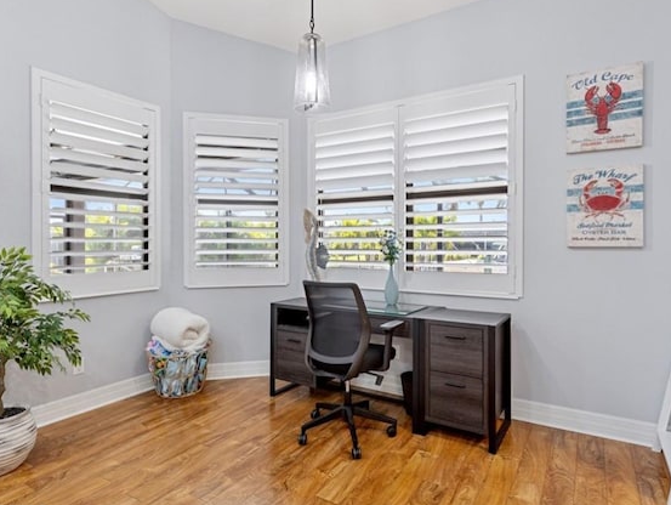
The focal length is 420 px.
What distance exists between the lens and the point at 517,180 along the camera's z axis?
9.63 ft

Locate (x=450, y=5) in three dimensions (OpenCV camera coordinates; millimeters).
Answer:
(881, -1889, 3134)

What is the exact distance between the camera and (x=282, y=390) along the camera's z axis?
356 centimetres

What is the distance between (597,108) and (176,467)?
3.32m

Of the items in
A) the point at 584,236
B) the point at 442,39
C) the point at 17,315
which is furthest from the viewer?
the point at 442,39

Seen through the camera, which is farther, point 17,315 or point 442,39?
point 442,39

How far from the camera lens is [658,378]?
8.36 feet

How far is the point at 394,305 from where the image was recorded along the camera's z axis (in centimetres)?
323

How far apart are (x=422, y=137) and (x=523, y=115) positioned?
29.5 inches

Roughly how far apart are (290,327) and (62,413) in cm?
168

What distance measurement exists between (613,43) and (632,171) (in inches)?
32.7

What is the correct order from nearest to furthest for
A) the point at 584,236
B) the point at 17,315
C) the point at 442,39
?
1. the point at 17,315
2. the point at 584,236
3. the point at 442,39

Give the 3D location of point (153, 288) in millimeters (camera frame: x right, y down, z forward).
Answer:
(-1516, 294, 3557)

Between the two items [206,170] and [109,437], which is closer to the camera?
[109,437]

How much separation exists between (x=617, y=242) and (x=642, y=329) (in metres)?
0.55

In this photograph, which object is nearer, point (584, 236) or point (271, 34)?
point (584, 236)

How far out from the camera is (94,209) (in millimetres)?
3191

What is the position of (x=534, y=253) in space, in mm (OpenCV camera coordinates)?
(1382, 2, 2902)

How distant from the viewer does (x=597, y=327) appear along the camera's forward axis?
2707 mm

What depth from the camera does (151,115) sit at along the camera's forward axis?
11.5ft

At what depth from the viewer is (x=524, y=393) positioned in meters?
2.95

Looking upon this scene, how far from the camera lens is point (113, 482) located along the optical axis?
2.26m

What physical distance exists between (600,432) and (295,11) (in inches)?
148
